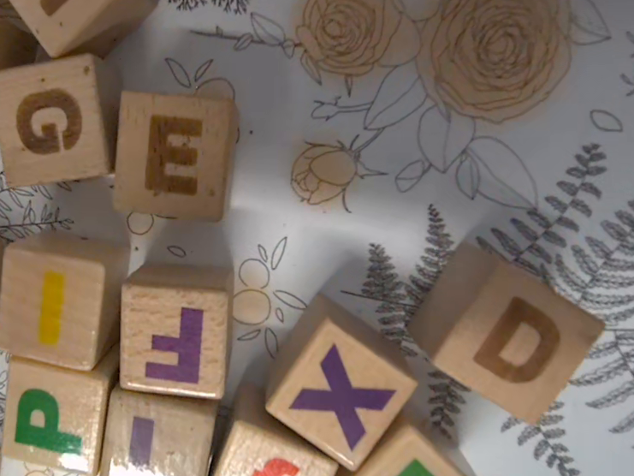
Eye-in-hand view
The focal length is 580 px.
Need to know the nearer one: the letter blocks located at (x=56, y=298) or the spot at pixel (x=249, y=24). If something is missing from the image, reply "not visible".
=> the letter blocks located at (x=56, y=298)
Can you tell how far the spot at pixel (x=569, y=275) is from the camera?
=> about 0.189 meters
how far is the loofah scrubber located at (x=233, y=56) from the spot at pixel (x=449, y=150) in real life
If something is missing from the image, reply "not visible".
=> not visible
